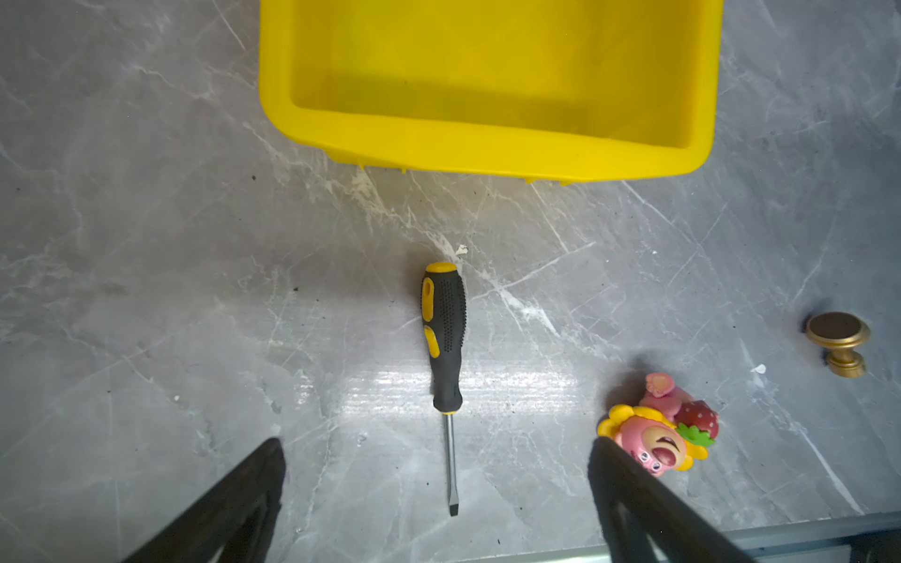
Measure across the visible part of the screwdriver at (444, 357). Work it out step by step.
Actual size ≈ 16.0 cm
Opposite edges: (441, 262), (451, 515)
Size in pixels = sqrt((451 - 441)^2 + (515 - 262)^2) = 253 px
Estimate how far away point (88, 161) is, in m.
0.163
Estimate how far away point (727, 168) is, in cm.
22.7
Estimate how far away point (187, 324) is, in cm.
17.6
